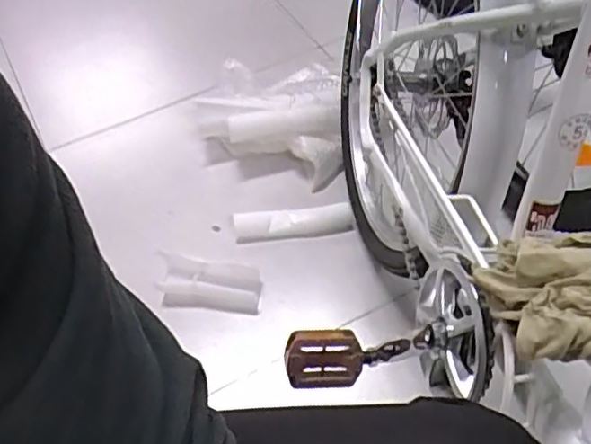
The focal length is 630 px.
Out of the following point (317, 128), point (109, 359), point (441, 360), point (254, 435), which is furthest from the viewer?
point (317, 128)

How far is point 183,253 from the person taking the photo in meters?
0.993

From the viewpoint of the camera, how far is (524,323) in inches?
19.24

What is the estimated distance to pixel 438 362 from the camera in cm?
64.4

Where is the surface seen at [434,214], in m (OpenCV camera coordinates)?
(0.148, -0.008, 0.673)

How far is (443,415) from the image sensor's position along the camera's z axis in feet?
1.301

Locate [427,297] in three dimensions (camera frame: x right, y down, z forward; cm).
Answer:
(14.1, 8.1, 67.3)

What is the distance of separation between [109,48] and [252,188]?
581mm

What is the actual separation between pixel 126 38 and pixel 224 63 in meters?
0.291

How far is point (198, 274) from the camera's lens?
974 millimetres

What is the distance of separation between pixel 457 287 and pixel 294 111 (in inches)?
22.78

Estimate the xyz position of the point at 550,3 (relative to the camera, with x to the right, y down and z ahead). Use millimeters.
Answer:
(187, -160, 462)

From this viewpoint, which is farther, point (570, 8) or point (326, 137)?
point (326, 137)

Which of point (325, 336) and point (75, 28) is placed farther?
point (75, 28)

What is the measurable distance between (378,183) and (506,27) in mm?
456

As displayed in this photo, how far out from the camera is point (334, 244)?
102.1cm

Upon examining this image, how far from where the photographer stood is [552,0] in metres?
0.455

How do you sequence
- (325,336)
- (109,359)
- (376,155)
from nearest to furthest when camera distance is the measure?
(109,359) → (325,336) → (376,155)

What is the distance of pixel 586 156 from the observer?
33.75 inches

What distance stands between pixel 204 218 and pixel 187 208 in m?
0.036

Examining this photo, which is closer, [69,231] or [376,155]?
[69,231]

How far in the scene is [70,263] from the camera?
267 mm

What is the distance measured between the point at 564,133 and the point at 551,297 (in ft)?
0.415
